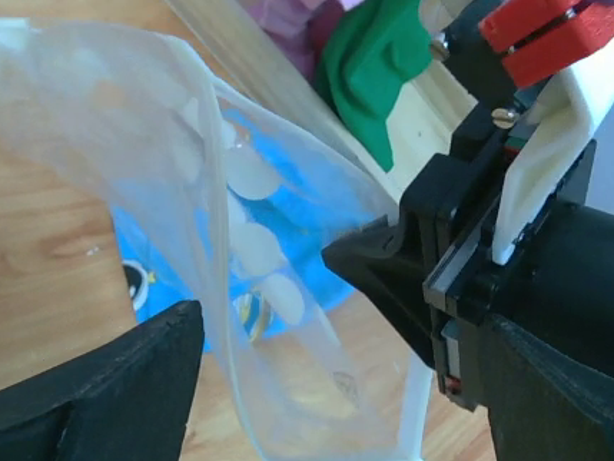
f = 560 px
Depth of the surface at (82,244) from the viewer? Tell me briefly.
395 mm, roughly.

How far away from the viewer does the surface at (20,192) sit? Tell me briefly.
384 mm, roughly.

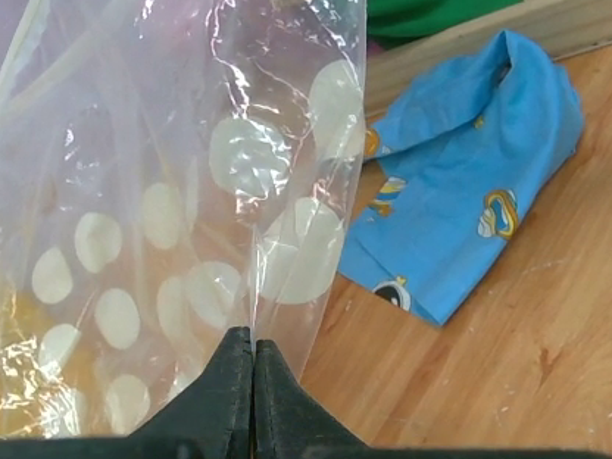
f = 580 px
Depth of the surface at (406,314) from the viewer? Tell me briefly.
415 mm, roughly.

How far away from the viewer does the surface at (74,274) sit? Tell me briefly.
191 mm, roughly.

